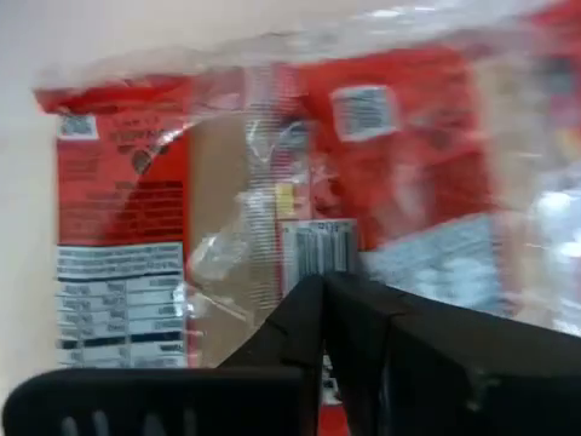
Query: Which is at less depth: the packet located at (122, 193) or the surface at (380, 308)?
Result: the surface at (380, 308)
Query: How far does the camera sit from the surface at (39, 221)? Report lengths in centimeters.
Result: approx. 12.4 centimeters
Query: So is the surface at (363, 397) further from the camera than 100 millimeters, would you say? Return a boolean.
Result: false
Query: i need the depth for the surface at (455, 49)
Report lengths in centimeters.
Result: approx. 12.8 centimeters
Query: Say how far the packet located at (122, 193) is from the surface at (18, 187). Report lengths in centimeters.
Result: approx. 3.9 centimeters
